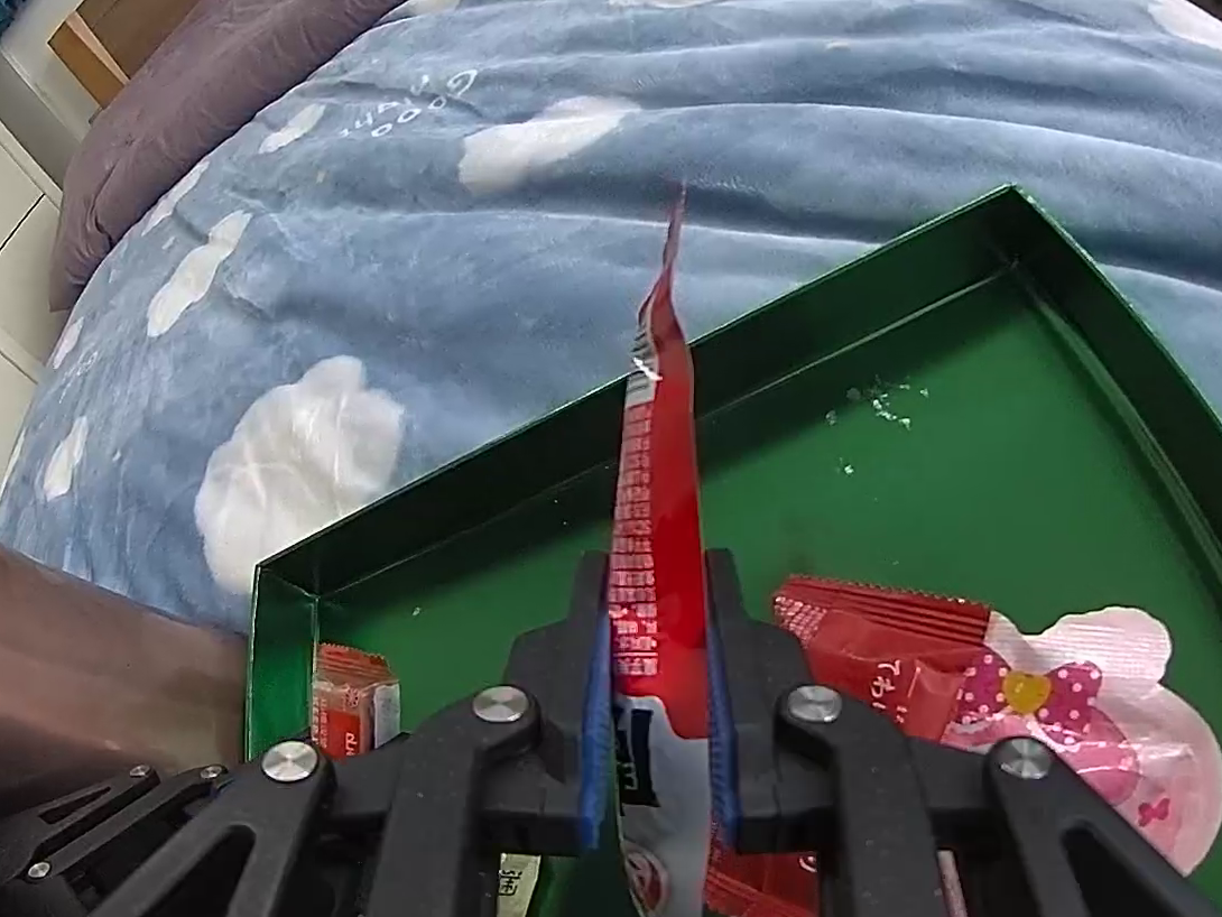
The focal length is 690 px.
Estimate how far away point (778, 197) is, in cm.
25.0
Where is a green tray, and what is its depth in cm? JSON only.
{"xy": [1061, 469], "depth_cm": 15.7}
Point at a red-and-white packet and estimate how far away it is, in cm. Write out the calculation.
Position in the image: (656, 604)
Edge pixels: (608, 609), (705, 606)
Apparent size = sqrt((705 - 608)^2 + (609 - 606)^2) = 97 px
Actual size: about 1.5 cm
Distance from the camera = focal length * actual size / apparent size = 690 * 1.5 / 97 = 10.7 cm
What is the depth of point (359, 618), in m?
0.236
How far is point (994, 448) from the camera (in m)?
0.170
